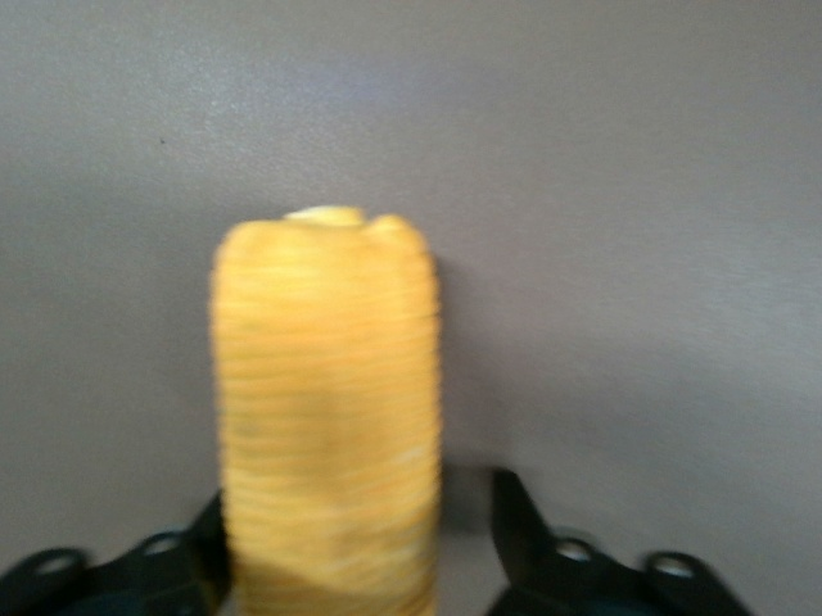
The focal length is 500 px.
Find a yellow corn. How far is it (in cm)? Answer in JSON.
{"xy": [326, 424], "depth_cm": 10.5}
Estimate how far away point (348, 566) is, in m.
0.108
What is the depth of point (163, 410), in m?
0.147
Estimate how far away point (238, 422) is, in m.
0.107
